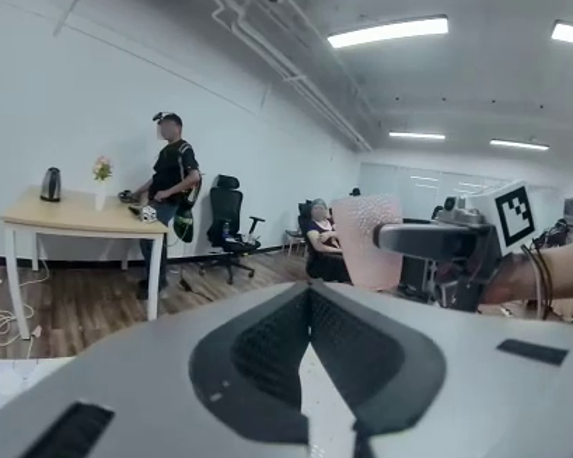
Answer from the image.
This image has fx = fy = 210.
depth to point (467, 271):
0.18 m.
camera depth of the cup located at (362, 240):
0.22 m.
distance from camera to point (296, 83):
2.61 m.
nearest pick (the person located at (174, 174), point (250, 86)):
The person located at (174, 174).
range to point (371, 67):
2.90 m.
estimated depth of point (220, 261):
2.75 m.
point-to-point distance the person located at (174, 174)–the cup located at (362, 240):
1.84 m.
point (310, 269) depth estimate:
2.33 m.
